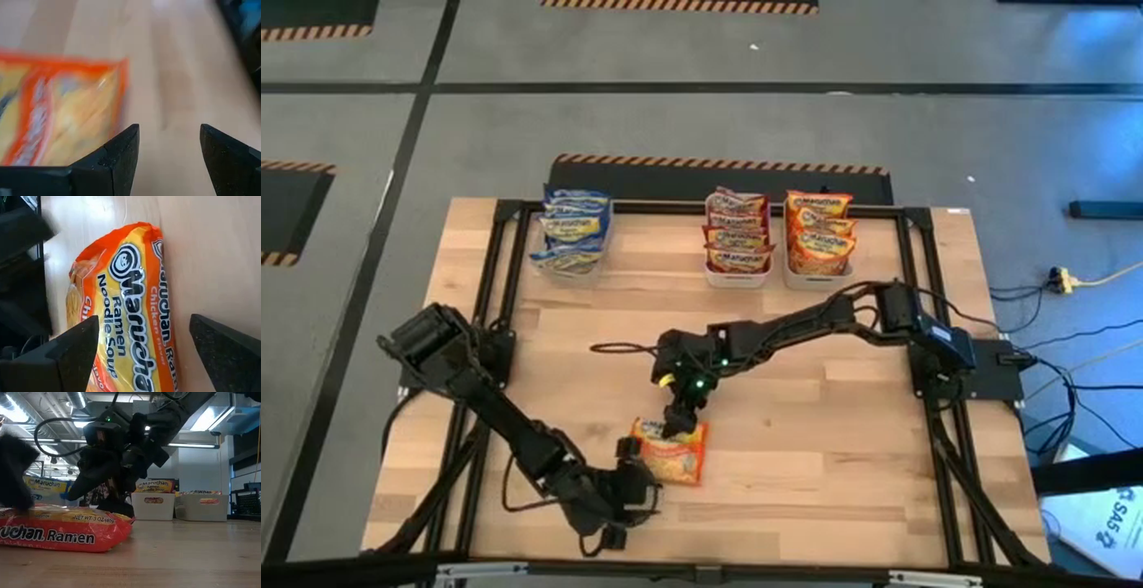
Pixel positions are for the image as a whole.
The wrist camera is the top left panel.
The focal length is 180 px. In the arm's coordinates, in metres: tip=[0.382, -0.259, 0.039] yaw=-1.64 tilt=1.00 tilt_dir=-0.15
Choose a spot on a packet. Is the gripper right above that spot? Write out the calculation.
Packet: pixel (48, 109)
Going straight down, the gripper lands at: (159, 154)
Gap right in the picture ≈ -0.099 m
Gap up in the picture ≈ 0.036 m
Picture right, in the arm's axes = (cos(yaw), sin(yaw)) = (cos(-1.64), sin(-1.64)) = (-0.069, -0.998)
Picture up, in the arm's axes = (-sin(yaw), cos(yaw)) = (0.998, -0.069)
Move = gap right × picture right + gap up × picture up = -0.099 × (-0.069, -0.998) + 0.036 × (0.998, -0.069) = (0.043, 0.096) m
Target = tip + move = (0.382, -0.259) + (0.043, 0.096) = (0.425, -0.163) m
Length of the move = √(0.043² + 0.096²) = 0.105 m
Lined up (within 0.02 m)? 0.105 ≥ 0.02, so no
